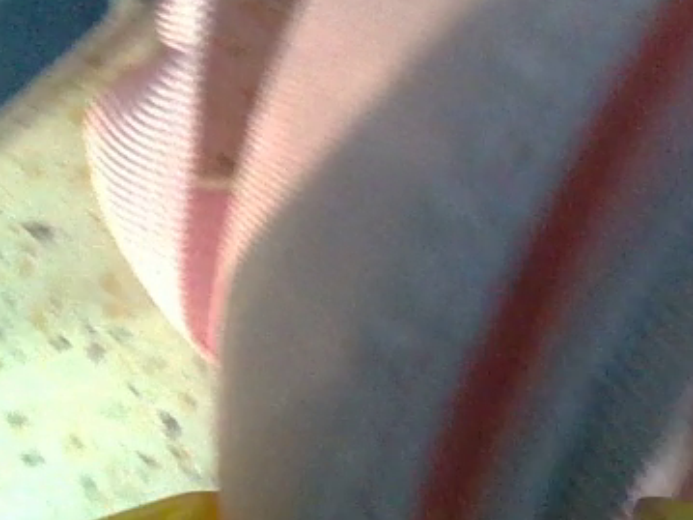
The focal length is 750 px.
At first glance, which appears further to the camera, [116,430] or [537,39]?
[116,430]

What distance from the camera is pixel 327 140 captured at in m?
0.097

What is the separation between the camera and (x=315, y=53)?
0.098 metres

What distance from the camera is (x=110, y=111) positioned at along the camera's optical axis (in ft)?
0.355

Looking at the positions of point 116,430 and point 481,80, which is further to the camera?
point 116,430

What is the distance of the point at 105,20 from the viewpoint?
0.317 feet

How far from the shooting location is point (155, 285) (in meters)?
0.114

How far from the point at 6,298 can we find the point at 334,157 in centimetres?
5.3

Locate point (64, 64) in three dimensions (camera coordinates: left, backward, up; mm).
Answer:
(35, -97, 24)

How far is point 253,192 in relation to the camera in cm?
10.0

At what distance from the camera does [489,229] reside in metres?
0.097

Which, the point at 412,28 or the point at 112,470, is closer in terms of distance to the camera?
the point at 412,28

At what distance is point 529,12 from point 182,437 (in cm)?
8.3

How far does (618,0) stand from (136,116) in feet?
0.221

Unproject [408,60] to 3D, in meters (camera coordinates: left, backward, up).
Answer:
(-0.008, -0.098, 0.026)

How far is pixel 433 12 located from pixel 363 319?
0.041m

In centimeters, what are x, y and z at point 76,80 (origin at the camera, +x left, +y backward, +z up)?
(3.7, -10.7, 2.5)

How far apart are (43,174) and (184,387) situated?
3.8cm

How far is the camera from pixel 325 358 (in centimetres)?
9.6

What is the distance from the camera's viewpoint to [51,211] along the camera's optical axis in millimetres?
111

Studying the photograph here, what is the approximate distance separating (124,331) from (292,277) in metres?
0.034
